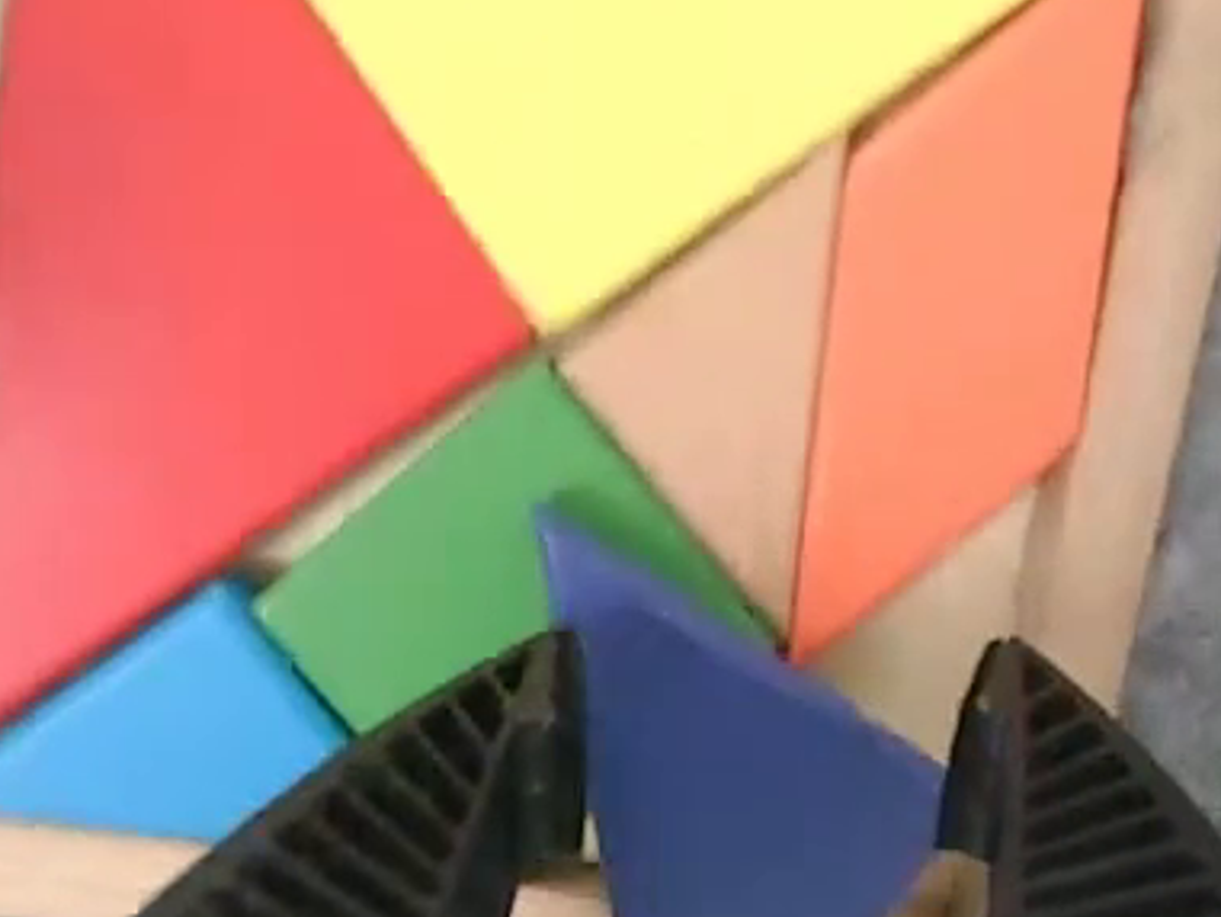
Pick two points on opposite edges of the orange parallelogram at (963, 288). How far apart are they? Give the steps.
Actual size ≈ 2.6 cm
Edge pixels: (831, 269), (1100, 309)
Apparent size = sqrt((1100 - 831)^2 + (309 - 269)^2) = 272 px
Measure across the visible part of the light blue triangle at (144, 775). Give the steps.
Actual size ≈ 1.9 cm
Edge pixels: (76, 680), (190, 839)
Apparent size = sqrt((190 - 76)^2 + (839 - 680)^2) = 196 px
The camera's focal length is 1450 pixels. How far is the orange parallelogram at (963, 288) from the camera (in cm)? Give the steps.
Depth = focal length * actual size / apparent size = 1450 * 2.6 / 272 = 13.9 cm
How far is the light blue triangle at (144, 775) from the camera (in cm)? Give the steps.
Depth = focal length * actual size / apparent size = 1450 * 1.9 / 196 = 14.1 cm
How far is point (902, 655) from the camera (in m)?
0.144
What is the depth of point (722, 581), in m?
0.140
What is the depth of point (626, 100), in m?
0.136
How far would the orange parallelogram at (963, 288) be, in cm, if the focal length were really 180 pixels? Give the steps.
Depth = focal length * actual size / apparent size = 180 * 2.6 / 272 = 1.7 cm
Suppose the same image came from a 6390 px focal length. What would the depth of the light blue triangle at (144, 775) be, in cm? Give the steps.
Depth = focal length * actual size / apparent size = 6390 * 1.9 / 196 = 61.9 cm
